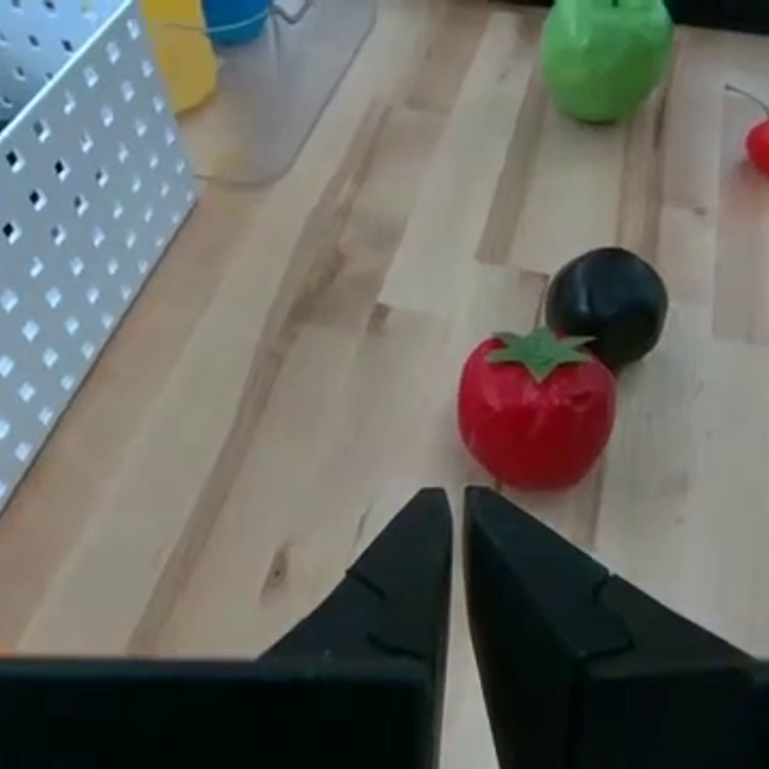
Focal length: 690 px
Please report the distance between the lens and the red tomato at pixel (537, 387). (in centimeters) -> 26.8 centimetres.
Depth of the dark round fruit at pixel (607, 291) from the viewer? (in centimeters) -> 31.4 centimetres.
How wide is the red tomato at pixel (537, 387) from the gripper's point of view? (in centimeters) -> 6.3 centimetres.
The dark round fruit at pixel (607, 291) and the red tomato at pixel (537, 387): distance? (in centimeters) -> 7.6 centimetres.
